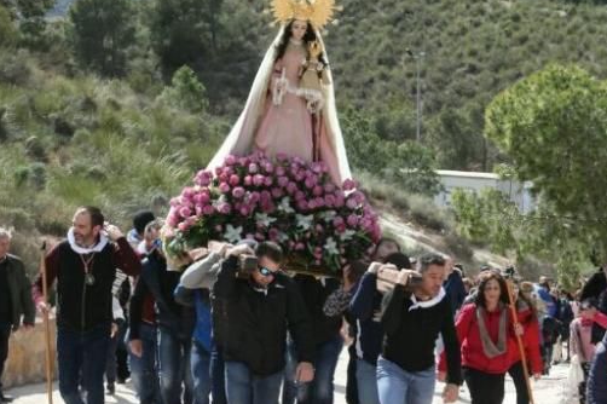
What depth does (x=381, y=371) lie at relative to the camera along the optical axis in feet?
35.4

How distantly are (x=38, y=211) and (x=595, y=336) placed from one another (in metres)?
9.87

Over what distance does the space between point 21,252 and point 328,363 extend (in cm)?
662

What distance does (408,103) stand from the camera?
247 ft

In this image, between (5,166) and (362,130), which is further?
(362,130)

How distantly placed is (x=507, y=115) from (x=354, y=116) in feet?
95.2

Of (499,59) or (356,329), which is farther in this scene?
(499,59)

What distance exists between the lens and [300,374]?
10.5m

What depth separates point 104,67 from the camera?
57.5 m

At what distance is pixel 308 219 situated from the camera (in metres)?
12.1

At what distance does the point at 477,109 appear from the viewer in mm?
69833

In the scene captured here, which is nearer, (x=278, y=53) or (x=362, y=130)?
(x=278, y=53)

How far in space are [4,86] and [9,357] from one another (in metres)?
15.9

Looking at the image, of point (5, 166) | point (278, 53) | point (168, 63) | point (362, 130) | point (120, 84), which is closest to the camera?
point (278, 53)

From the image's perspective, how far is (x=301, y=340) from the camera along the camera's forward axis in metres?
10.6

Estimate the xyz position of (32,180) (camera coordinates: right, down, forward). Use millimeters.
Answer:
(-4126, -321, 24400)

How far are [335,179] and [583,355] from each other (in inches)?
124

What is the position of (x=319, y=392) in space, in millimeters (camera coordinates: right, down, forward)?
(127, 1482, 12459)

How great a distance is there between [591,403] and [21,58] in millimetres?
24964

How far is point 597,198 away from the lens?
97.9 ft

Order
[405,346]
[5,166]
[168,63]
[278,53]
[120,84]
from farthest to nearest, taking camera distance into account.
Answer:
1. [168,63]
2. [120,84]
3. [5,166]
4. [278,53]
5. [405,346]

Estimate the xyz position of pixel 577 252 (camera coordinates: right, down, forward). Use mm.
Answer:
(5383, 986, 31482)

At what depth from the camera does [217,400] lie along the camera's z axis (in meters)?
10.9
